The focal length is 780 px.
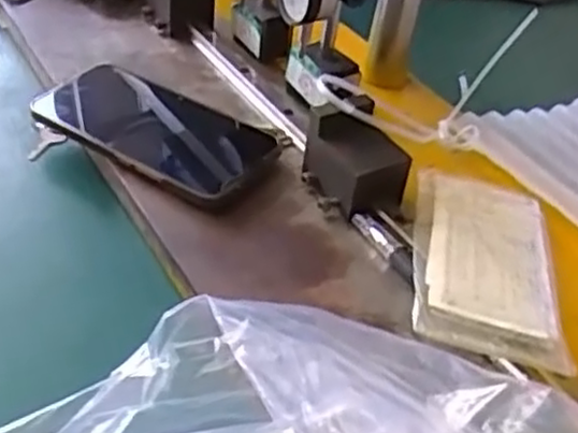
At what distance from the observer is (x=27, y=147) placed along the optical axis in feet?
1.710

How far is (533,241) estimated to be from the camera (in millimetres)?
445

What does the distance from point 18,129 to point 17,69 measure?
9.0 centimetres

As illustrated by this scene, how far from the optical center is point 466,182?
48.4cm

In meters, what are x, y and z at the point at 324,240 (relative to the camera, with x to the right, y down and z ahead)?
(0.020, 0.013, 0.446)

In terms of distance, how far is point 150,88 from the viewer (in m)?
0.551

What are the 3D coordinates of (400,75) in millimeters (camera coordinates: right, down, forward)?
(82, -105, 581)

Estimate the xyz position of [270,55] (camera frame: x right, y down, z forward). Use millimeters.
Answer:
(-15, -124, 595)

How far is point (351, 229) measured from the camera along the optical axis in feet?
1.501

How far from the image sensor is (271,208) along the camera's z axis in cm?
46.1

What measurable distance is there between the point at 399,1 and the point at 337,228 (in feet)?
0.592

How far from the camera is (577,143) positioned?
0.560m

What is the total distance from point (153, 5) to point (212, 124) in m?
0.110

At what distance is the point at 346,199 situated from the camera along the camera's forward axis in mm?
461

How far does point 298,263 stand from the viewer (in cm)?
43.3

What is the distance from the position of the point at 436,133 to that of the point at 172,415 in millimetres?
286

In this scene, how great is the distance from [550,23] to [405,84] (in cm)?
23.2
